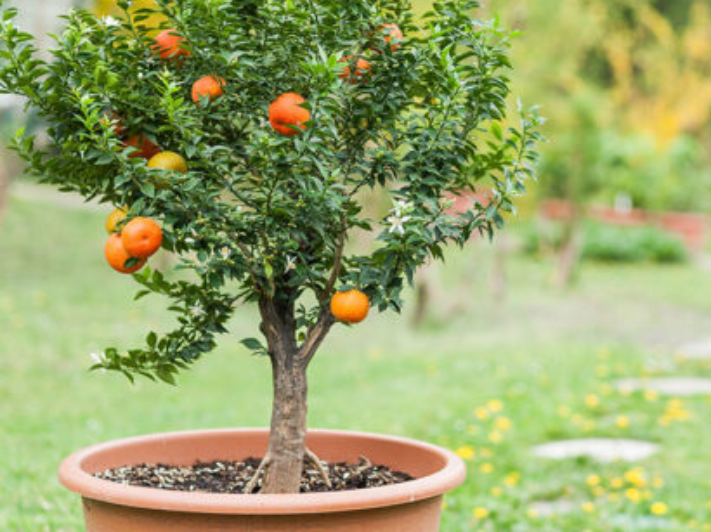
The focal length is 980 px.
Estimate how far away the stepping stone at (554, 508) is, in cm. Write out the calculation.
Endpoints: (529, 509), (578, 506)
Real size ≈ 18.5 cm
Apparent size = sqrt((578 - 529)^2 + (509 - 506)^2) = 49 px
Distance from the camera = focal length * real size / apparent size = 980 * 18.5 / 49 = 370.0 cm
